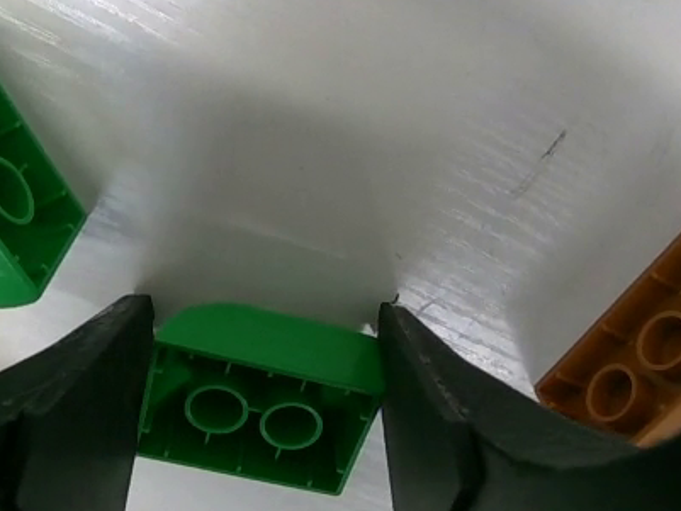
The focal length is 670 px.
(1) What's the extra depth of the point at <282, 489> beyond the point at <43, 182>?
Solution: 5.2 cm
(2) how far away is the point at <80, 267> from the camera in this shot
Solution: 14.2 cm
(3) If I'm looking through this camera, how far away is the point at <396, 311>?
Solution: 13.9 cm
(4) Is the point at <233, 406> out past 7 cm from the camera?
Solution: yes
(5) For this image, determine the depth of the point at <478, 445>.
Solution: 7.2 cm
(6) What's the depth to the point at <389, 506>?
Solution: 9.8 cm
(7) Give the 3D distance separating the point at <233, 406> and the point at <80, 267>.
Solution: 4.5 cm
